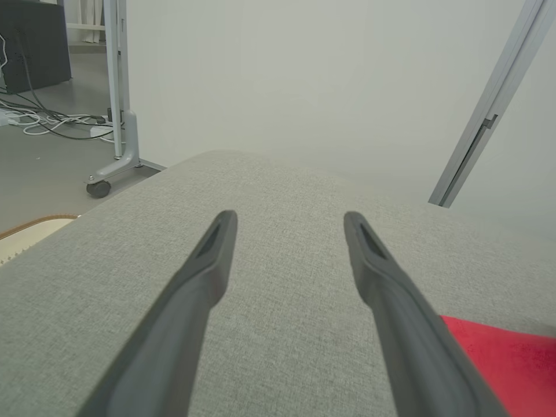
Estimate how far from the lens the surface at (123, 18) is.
Approximately 34.0 inches.
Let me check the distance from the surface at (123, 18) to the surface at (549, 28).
I get 43.9 inches.
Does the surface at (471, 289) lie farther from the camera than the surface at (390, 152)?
Nope
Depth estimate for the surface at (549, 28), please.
20.5 inches or so.
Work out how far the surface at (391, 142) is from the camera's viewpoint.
It's roughly 29.0 inches from the lens.
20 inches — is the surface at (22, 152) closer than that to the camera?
Nope
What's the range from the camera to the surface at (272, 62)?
Its depth is about 29.8 inches.
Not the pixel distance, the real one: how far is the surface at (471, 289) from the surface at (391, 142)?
Estimated: 21.0 inches.
